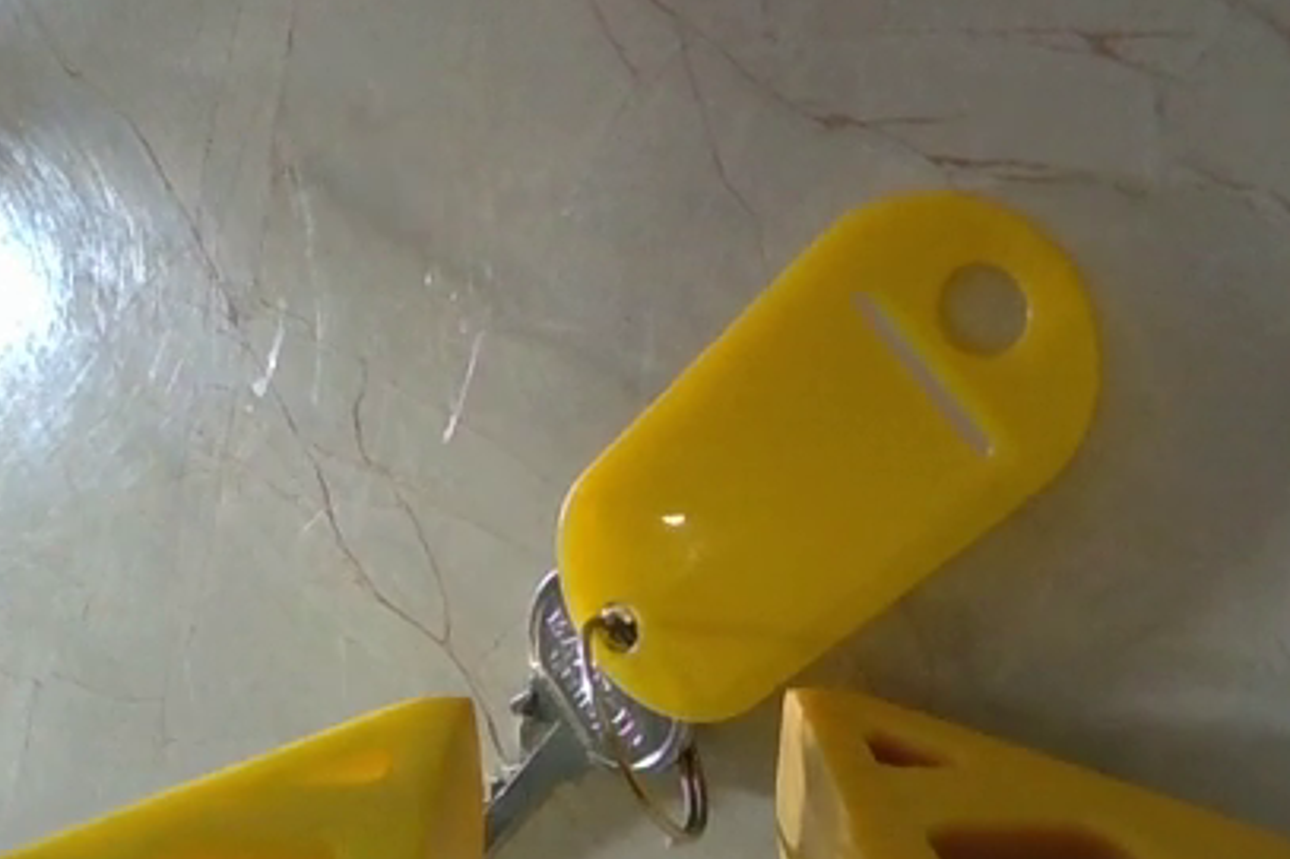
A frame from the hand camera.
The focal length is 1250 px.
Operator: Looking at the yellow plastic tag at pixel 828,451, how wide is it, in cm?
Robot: 2.2 centimetres.
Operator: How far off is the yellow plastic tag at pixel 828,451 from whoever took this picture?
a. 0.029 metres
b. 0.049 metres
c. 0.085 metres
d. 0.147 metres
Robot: c
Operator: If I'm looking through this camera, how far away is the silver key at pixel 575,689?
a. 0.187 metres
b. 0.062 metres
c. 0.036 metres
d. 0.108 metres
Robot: d
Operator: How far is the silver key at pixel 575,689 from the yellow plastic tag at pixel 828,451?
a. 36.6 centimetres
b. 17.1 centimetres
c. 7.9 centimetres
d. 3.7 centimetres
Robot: d
